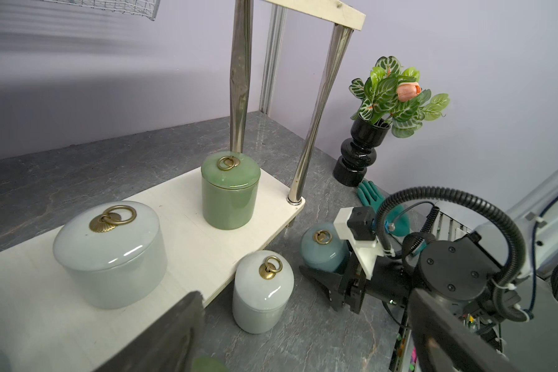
Operator: Am I to the right of the olive green canister at column 231, row 173, meaning I should slide left? True or false?
Robot: True
Operator: Along the direction of approach, how far does the olive green canister at column 231, row 173 lie ahead of the tips? Measure in mm.
Robot: 194 mm
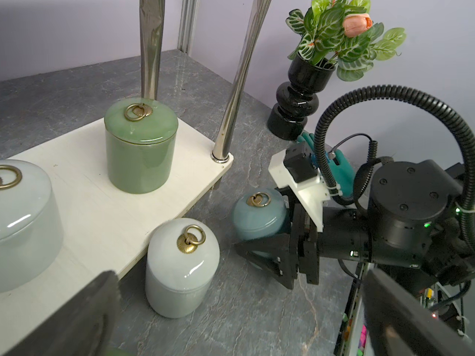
Operator: Am I to the right of the olive green tea canister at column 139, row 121, meaning I should slide left? True or false?
Robot: True
Operator: Along the direction of approach, how far does the olive green tea canister lie ahead of the tips? Measure in mm.
Robot: 192 mm
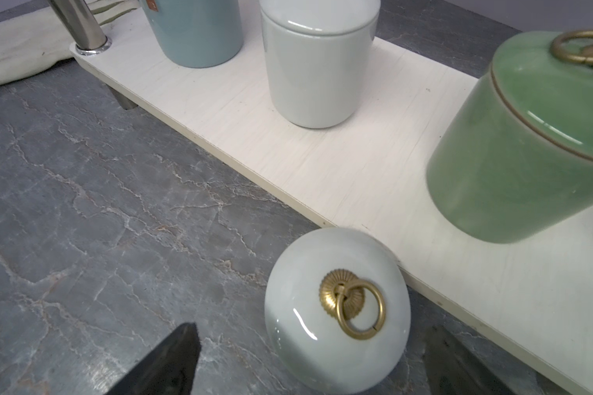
Operator: Am I to the right of the olive green tea canister at column 565, row 126, meaning I should slide left? True or false?
Robot: False
Operator: Along the direction of approach, how far does the white glossy ceramic canister at column 317, row 18 lie ahead of the tips? Measure in mm.
Robot: 107 mm
